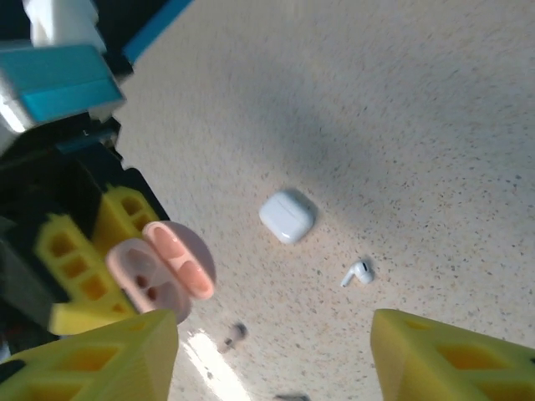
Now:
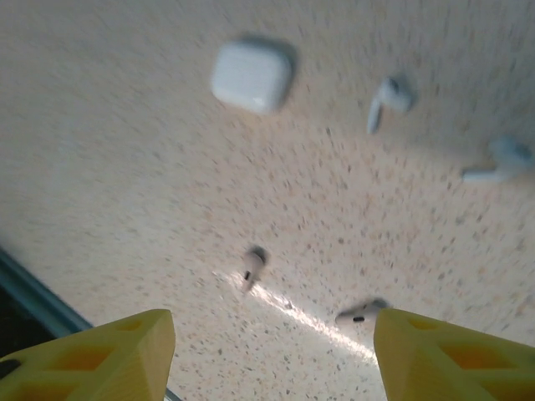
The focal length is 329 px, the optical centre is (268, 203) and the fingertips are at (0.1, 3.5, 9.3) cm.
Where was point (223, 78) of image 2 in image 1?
[269, 208]
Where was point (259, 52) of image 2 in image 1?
[297, 205]
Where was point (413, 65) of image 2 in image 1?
[381, 259]
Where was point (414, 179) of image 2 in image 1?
[357, 326]
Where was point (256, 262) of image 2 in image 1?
[237, 335]
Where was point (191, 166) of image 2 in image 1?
[222, 250]
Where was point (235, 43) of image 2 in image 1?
[285, 193]
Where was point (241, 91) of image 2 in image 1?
[276, 223]
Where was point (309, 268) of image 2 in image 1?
[270, 355]
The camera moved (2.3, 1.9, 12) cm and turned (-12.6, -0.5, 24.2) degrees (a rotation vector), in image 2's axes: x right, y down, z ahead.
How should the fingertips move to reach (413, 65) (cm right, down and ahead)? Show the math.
Same point in image 1: (381, 259)
Lens distortion: small
Without the rotation = (381, 259) rotated by (12.6, 0.5, -24.2) degrees = (382, 136)
Shift in y = 136 − 65 = 71 px
Pixels from centre = 136 − 203 = -67 px
Depth = (focal length × move down − pixels from centre × move ahead) / shift = (329 × 1.9 − (-67) × 12) / 71 = (625.1 − (-804)) / 71 = 1429.1 / 71 = 20.1 cm
Right of the camera ≈ 9.0 cm
Down from the camera ≈ -8.6 cm
Offset = (right, down, depth) − fingertips = (9.0, -8.6, 20.1) − (0.1, 3.5, 9.3) = (8.9, -12.1, 10.8) cm
Would closing now pinch that exact spot? no
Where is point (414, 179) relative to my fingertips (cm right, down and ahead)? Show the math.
Same point in image 1: (357, 326)
Lens distortion: small
Without the rotation = (357, 326) rotated by (12.6, 0.5, -24.2) degrees = (383, 206)
Shift in x = 383 − 414 = -31 px
Pixels from centre = 383 − 268 = 115 px
Depth = (focal length × move right − pixels from centre × move ahead) / shift = (329 × 2.3 − 115 × 12) / (-31) = (756.7 − 1380) / (-31) = -623.3 / (-31) = 20.1 cm
Right of the camera = (x − centre x) × depth / focal length = (414 − 268) × 20.1 / 329 = 8.9 cm
Down from the camera = (y − centre y) × depth / focal length = (179 − 203) × 20.1 / 329 = -1.5 cm
Offset = (right, down, depth) − fingertips = (8.9, -1.5, 20.1) − (0.1, 3.5, 9.3) = (8.8, -5.0, 10.8) cm
Would closing now pinch that exact spot? no
